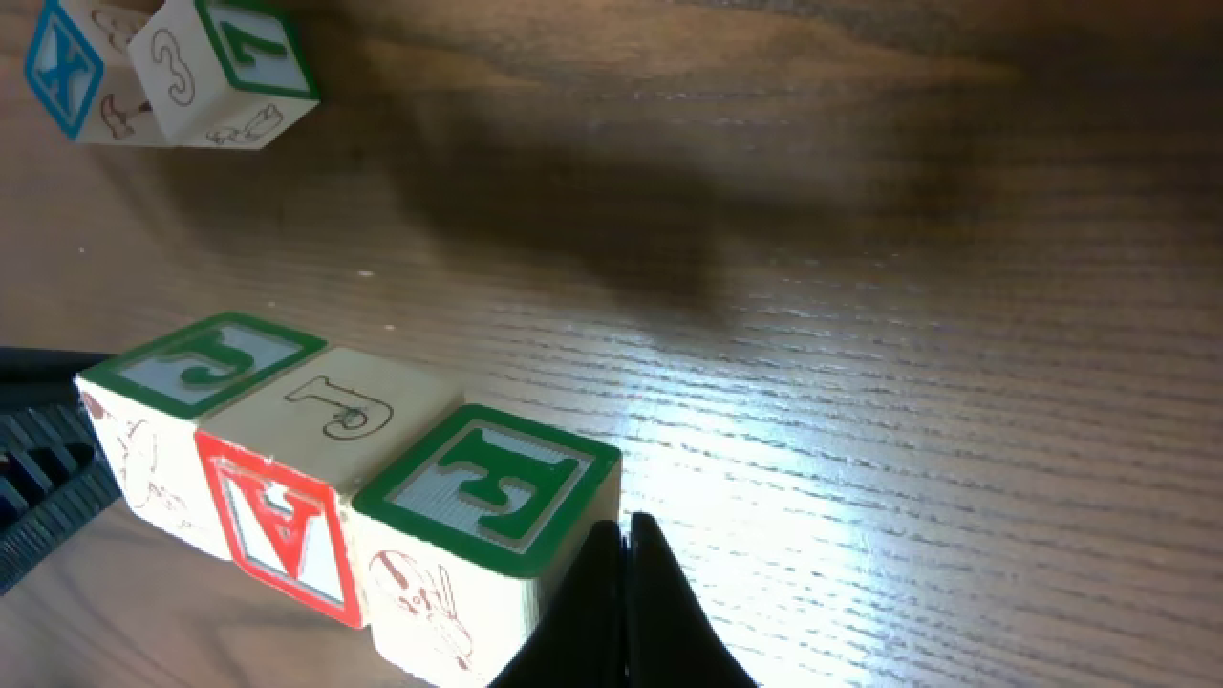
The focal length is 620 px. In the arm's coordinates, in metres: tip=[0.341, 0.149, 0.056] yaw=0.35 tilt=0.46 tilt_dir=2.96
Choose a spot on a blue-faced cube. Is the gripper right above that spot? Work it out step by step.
Blue-faced cube: pixel (83, 79)
Spot straight below the gripper: (710, 434)
Offset right in the picture ≈ -0.175 m
Offset up in the picture ≈ 0.090 m
Picture right, in the arm's axes = (cos(yaw), sin(yaw)) = (cos(0.35), sin(0.35)) = (0.939, 0.343)
Picture up, in the arm's axes = (-sin(yaw), cos(yaw)) = (-0.343, 0.939)
Move = offset right · picture right + offset up · picture up = -0.175 · (0.939, 0.343) + 0.090 · (-0.343, 0.939) = (-0.195, 0.024) m
New position = tip + move = (0.341, 0.149) + (-0.195, 0.024) = (0.146, 0.173) m
Distance to move = √((-0.195)² + 0.024²) = 0.196 m
Lined up (within 0.02 m)? 0.196 ≥ 0.02, so no
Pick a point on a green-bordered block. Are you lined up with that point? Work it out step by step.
Green-bordered block: pixel (163, 385)
Spot straight below the gripper: (710, 434)
Offset right in the picture ≈ -0.074 m
Offset up in the picture ≈ 0.025 m
Picture right, in the arm's axes = (cos(yaw), sin(yaw)) = (cos(0.35), sin(0.35)) = (0.939, 0.343)
Picture up, in the arm's axes = (-sin(yaw), cos(yaw)) = (-0.343, 0.939)
Move = offset right · picture right + offset up · picture up = -0.074 · (0.939, 0.343) + 0.025 · (-0.343, 0.939) = (-0.078, -0.002) m
New position = tip + move = (0.341, 0.149) + (-0.078, -0.002) = (0.263, 0.147) m
Distance to move = √((-0.078)² + (-0.002)²) = 0.078 m
Lined up (within 0.02 m)? 0.078 ≥ 0.02, so no
